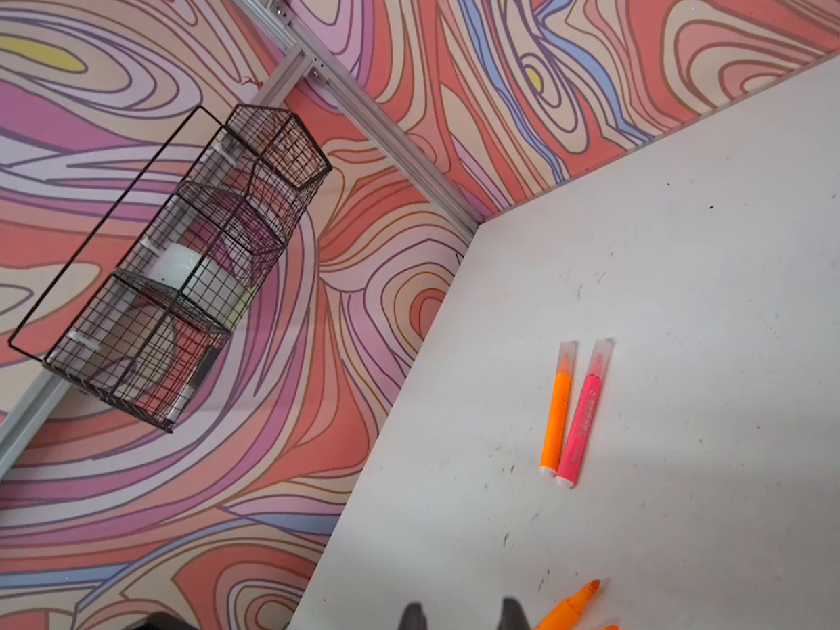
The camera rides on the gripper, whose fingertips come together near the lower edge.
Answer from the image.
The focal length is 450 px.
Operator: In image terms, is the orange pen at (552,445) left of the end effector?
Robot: No
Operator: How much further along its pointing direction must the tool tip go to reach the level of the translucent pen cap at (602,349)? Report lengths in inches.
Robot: 13.3 inches from the fingertips.
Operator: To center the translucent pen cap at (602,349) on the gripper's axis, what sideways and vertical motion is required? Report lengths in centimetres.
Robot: Move the gripper 13.3 centimetres to the right and 9.3 centimetres down.
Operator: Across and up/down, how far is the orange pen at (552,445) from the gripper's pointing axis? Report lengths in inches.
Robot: The alignment correction needed for the orange pen at (552,445) in the tool frame is 3.2 inches to the right and 6.1 inches down.
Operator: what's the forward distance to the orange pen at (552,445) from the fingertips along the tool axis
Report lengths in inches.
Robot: About 11.0 inches, forward only.
